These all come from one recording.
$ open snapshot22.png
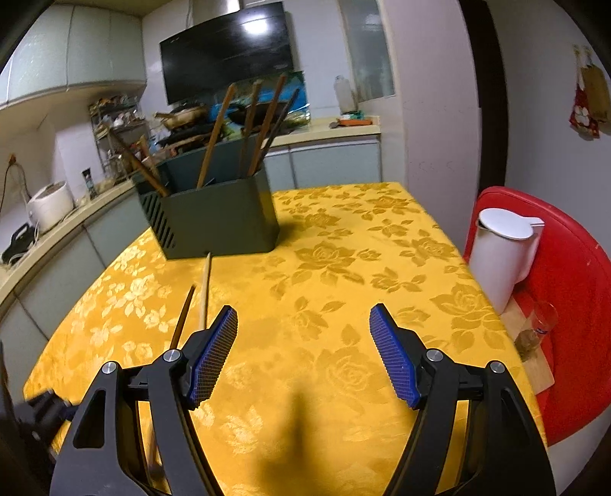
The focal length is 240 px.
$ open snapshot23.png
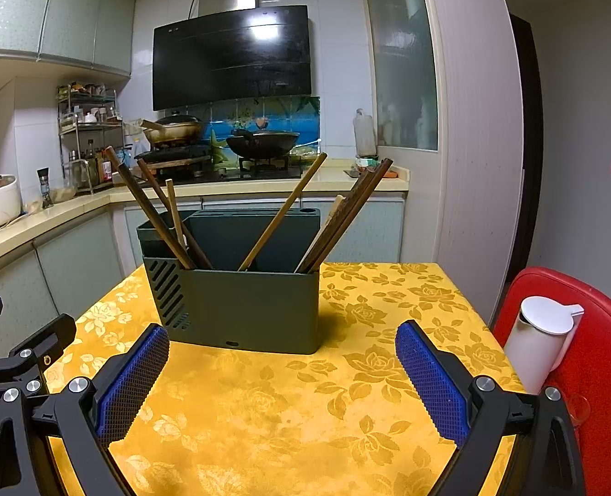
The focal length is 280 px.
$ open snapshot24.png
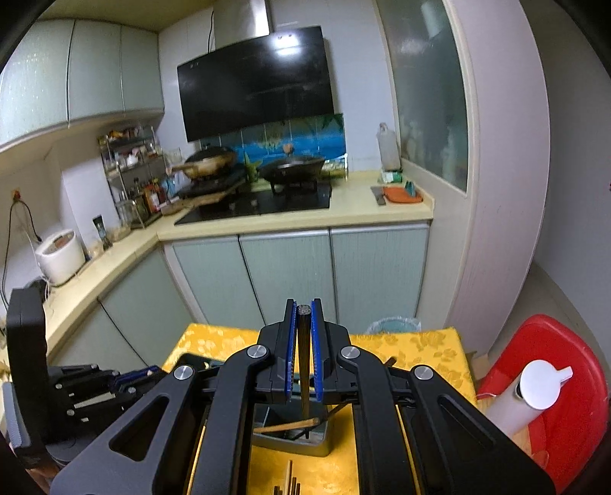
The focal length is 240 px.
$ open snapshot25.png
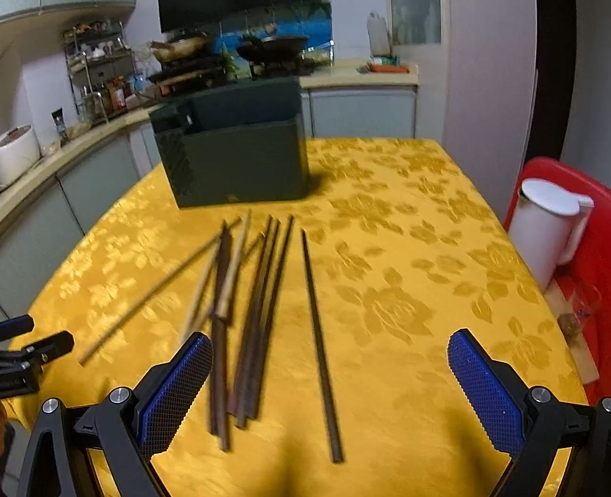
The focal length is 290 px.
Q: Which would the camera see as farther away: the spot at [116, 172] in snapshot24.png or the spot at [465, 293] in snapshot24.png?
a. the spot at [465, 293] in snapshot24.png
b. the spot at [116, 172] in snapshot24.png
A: b. the spot at [116, 172] in snapshot24.png
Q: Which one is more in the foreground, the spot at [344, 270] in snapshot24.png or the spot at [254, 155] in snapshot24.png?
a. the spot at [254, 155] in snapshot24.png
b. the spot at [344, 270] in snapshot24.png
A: b. the spot at [344, 270] in snapshot24.png
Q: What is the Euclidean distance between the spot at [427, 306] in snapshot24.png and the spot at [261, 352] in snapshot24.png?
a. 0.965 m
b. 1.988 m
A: a. 0.965 m
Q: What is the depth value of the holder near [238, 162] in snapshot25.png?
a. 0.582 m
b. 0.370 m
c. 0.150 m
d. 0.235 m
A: b. 0.370 m
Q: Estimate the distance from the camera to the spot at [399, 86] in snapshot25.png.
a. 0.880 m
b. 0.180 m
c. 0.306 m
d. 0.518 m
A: a. 0.880 m
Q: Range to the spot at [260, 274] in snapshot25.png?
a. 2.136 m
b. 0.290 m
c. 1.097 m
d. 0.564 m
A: b. 0.290 m
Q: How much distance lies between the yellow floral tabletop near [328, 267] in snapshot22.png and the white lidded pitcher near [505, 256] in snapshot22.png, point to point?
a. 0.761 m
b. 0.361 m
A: b. 0.361 m
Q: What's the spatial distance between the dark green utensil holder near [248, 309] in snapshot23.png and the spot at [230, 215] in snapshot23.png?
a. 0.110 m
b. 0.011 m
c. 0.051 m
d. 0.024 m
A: a. 0.110 m
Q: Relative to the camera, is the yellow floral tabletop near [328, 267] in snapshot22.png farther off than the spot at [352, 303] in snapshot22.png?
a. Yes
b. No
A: a. Yes
